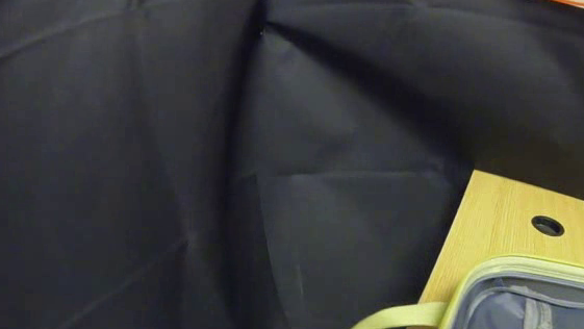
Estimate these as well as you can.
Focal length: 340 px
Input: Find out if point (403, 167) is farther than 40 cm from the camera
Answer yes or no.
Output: Yes
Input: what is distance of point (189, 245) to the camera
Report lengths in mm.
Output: About 546 mm
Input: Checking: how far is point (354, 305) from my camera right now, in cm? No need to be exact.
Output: About 72 cm
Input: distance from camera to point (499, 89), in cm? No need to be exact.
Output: About 46 cm
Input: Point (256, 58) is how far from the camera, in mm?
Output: About 592 mm
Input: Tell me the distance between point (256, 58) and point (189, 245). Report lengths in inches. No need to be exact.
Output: About 15 in
